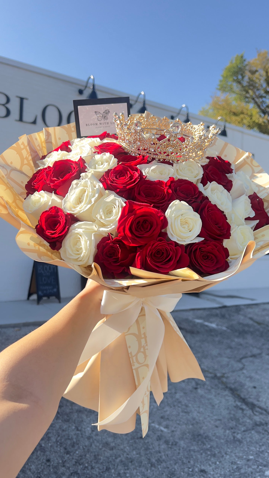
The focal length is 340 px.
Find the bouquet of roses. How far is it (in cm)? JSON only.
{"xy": [141, 209], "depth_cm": 41.8}
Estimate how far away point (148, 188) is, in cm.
45.0
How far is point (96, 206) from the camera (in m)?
0.444
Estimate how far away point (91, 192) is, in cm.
44.2
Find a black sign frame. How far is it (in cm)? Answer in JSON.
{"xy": [95, 104], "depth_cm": 59.6}
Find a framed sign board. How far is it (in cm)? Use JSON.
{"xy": [98, 114], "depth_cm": 60.6}
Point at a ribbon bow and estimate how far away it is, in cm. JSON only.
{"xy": [152, 343], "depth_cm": 56.8}
